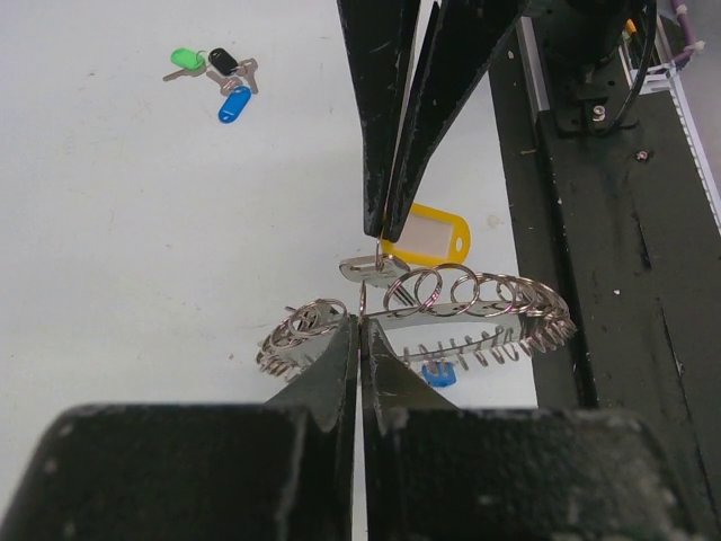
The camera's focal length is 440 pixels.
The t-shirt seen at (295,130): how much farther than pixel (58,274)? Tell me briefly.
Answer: No t-shirt in view, so I can't say.
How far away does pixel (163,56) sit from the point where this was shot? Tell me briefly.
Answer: Looks like 52.8 centimetres.
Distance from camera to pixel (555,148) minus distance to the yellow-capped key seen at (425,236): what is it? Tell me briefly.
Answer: Roughly 22.8 centimetres farther from the camera.
